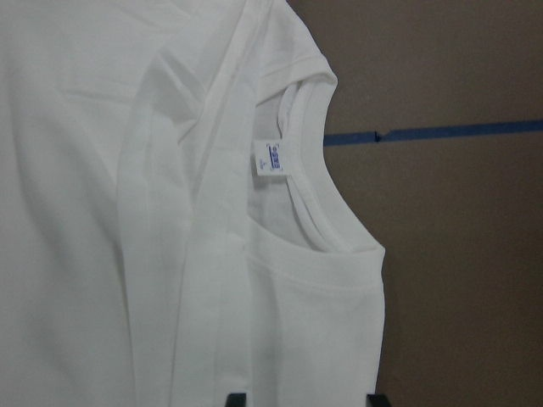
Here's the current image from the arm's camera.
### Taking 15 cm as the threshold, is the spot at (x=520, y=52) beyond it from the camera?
Yes.

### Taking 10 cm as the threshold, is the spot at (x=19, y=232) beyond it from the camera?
Yes.

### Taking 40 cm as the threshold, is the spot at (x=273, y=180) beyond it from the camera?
No.

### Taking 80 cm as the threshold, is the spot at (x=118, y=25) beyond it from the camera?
No.

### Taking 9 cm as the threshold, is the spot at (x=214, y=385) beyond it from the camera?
Yes.

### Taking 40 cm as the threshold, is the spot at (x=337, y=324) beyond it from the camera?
No.

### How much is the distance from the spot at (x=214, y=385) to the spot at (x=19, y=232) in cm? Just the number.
16.6

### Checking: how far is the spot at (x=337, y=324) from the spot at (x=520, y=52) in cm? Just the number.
28.3

